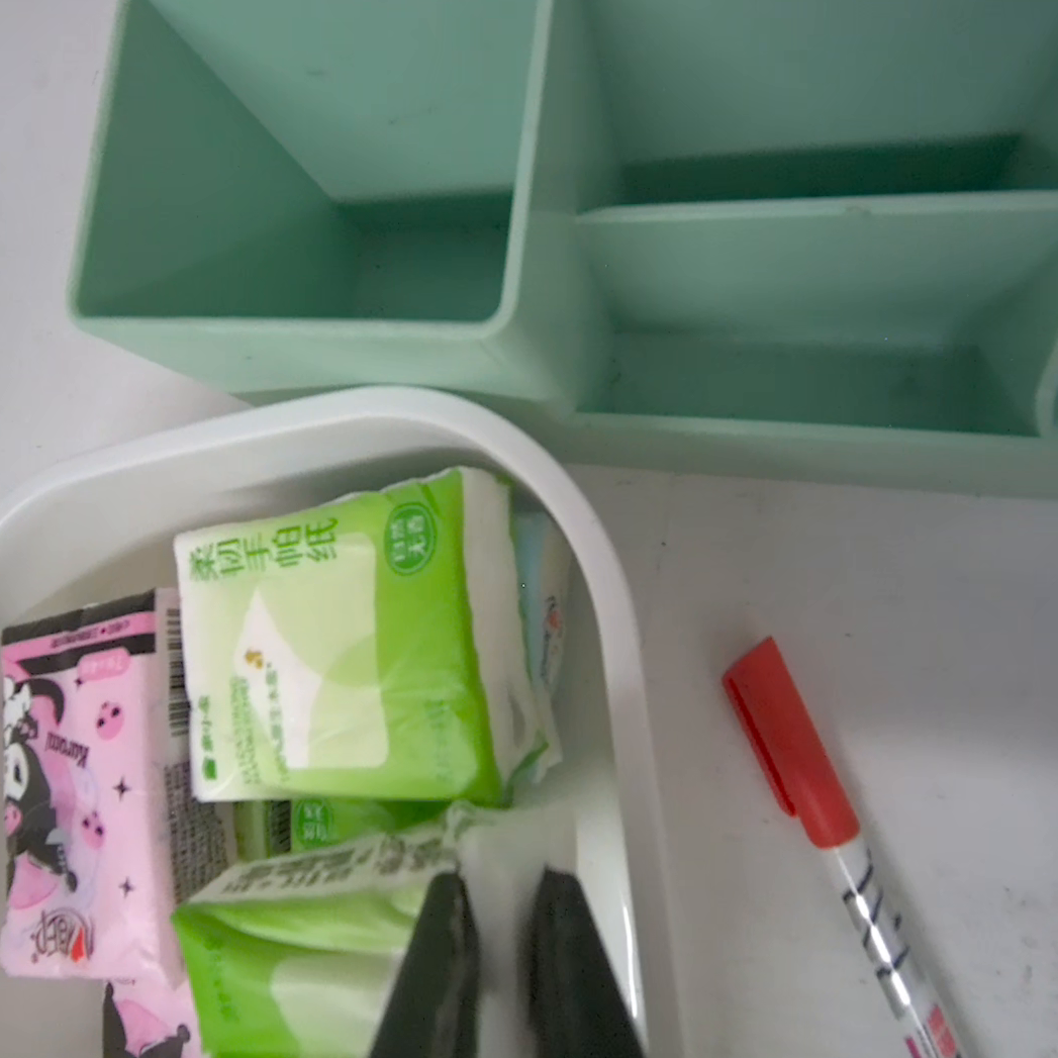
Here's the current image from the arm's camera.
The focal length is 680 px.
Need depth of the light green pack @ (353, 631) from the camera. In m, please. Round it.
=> 0.12 metres.
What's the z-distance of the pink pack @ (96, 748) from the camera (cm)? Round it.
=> 14 centimetres.
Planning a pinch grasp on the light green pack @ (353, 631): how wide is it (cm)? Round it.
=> 7 centimetres.
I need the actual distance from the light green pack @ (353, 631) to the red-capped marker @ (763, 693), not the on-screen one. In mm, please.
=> 93 millimetres.
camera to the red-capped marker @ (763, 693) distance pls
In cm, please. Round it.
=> 15 centimetres.
